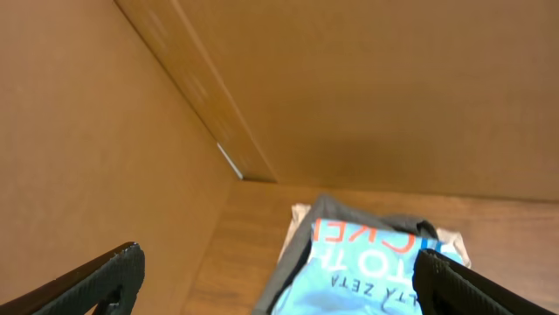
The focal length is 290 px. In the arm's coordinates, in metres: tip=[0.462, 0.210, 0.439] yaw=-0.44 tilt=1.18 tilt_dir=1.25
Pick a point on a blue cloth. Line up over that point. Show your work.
Blue cloth: at (352, 281)
Spot straight below the gripper: below the image
Error right in the image ~ 0.014 m
Error up in the image ~ 0.086 m
Image right, in the arm's axes = (cos(yaw), sin(yaw)) = (cos(-0.44), sin(-0.44)) = (0.905, -0.426)
Image up, in the arm's axes = (-sin(yaw), cos(yaw)) = (0.426, 0.905)
Move = error right * image right + error up * image up = 0.014 * (0.905, -0.426) + 0.086 * (0.426, 0.905) = (0.049, 0.072) m
Target = tip + move = (0.462, 0.210) + (0.049, 0.072) = (0.511, 0.282) m
Distance to move = sqrt(0.049**2 + 0.072**2) = 0.087 m
Already lined up (within 0.02 m)? 0.087 >= 0.02, so no
